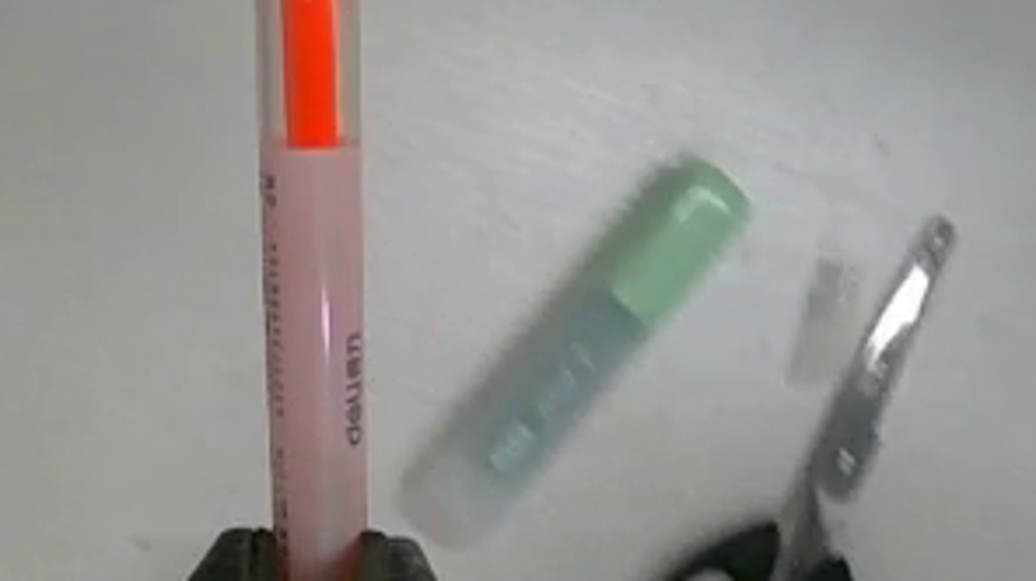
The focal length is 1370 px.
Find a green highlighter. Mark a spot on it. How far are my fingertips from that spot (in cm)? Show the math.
Where the fingertips would meet: at (330, 561), depth ≈ 14.9 cm
Green highlighter: at (582, 351), depth ≈ 35.4 cm
Forward = object depth - fingertip depth = 35.4 - 14.9 = 20.5 cm
Right of the fingertips ≈ 5.7 cm
Down from the fingertips ≈ -3.2 cm
Distance = √(forward² + right² + down²) = √(20.5² + 5.7² + (-3.2)²) = 21.5 cm
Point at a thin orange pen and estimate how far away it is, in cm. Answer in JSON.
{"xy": [309, 222], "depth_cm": 13.2}
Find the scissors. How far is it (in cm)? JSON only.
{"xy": [792, 551], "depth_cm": 37.2}
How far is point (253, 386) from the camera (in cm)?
35.3
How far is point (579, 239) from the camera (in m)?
0.36
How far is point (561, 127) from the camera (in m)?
0.36
